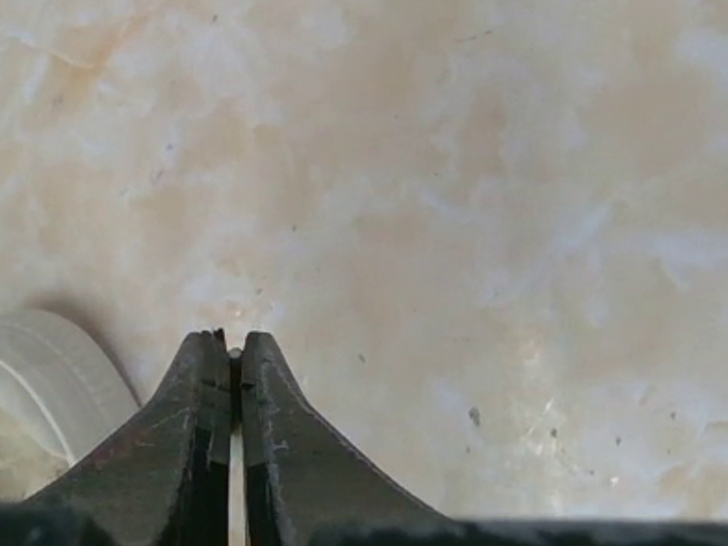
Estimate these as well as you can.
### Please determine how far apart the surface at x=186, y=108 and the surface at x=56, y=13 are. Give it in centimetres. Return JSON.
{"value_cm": 8.6}

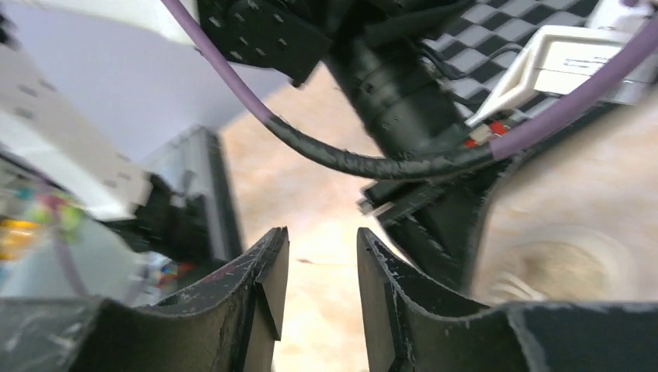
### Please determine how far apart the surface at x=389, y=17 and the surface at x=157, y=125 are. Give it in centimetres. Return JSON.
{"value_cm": 64.9}

